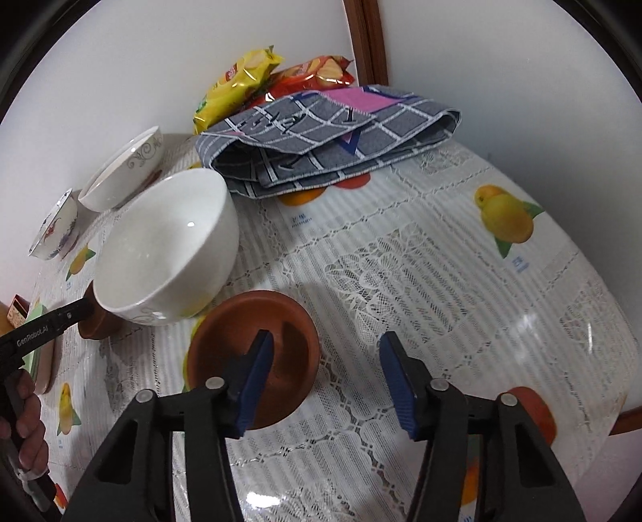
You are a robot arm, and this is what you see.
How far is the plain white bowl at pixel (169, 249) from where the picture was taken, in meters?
0.185 meters or so.

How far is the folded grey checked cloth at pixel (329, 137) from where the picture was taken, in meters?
0.208 meters or so.

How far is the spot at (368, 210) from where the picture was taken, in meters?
0.187 meters or so.

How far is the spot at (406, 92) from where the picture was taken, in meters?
0.236 meters or so.

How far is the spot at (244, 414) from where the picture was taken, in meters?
0.069 meters or so.

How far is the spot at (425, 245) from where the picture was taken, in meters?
0.161 meters or so.

